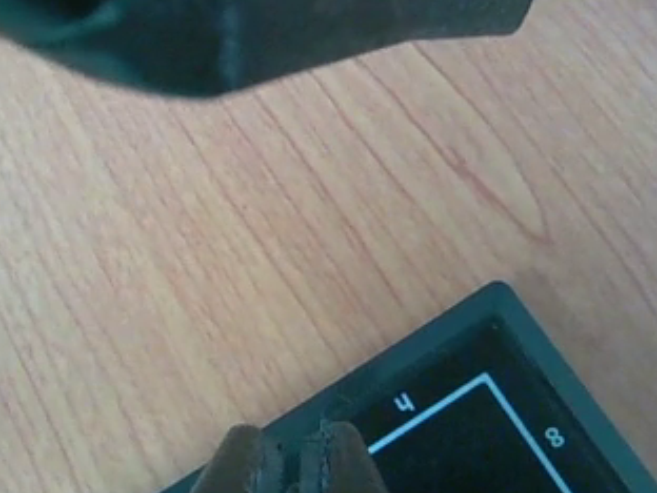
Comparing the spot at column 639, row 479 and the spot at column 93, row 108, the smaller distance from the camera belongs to the spot at column 639, row 479.
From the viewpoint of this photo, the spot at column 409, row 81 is 0.201 m away.
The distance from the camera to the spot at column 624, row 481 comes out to 0.153 m.
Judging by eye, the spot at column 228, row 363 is 0.185 m from the camera.
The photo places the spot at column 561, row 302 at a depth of 0.181 m.
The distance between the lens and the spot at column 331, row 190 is 0.194 m.
